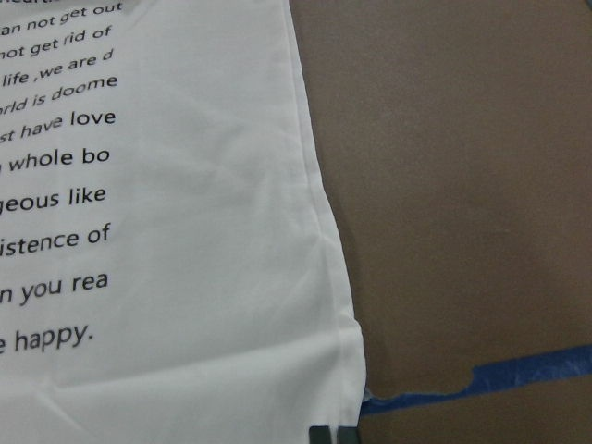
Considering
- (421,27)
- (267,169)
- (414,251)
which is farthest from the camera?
(421,27)

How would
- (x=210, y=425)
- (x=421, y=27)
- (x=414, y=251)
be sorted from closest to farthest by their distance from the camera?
(x=210, y=425) < (x=414, y=251) < (x=421, y=27)

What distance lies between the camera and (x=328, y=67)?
0.753ft

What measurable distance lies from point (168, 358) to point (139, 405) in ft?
0.067

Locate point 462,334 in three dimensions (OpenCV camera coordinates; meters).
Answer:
(0.065, 0.045, 0.168)

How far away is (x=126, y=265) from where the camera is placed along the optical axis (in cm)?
19.4

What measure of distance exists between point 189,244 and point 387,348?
0.097 metres

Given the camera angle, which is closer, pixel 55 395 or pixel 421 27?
pixel 55 395

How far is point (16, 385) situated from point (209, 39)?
197mm

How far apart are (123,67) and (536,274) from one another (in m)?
0.234

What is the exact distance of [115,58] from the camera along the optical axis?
0.806 ft

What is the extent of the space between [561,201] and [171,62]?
0.210 m

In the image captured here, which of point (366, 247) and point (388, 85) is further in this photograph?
point (388, 85)

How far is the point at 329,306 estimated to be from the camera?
0.174m

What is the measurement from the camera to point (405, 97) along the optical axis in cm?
21.6

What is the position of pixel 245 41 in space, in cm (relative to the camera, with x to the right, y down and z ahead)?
(-2.9, -10.1, 24.2)

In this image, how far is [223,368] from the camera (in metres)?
0.170

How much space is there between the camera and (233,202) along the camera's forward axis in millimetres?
200

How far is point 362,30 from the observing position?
23.8 cm

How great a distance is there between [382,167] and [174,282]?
0.356 feet

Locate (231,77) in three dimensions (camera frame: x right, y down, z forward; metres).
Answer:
(-0.035, -0.078, 0.232)

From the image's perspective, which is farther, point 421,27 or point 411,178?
point 421,27

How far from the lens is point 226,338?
175mm
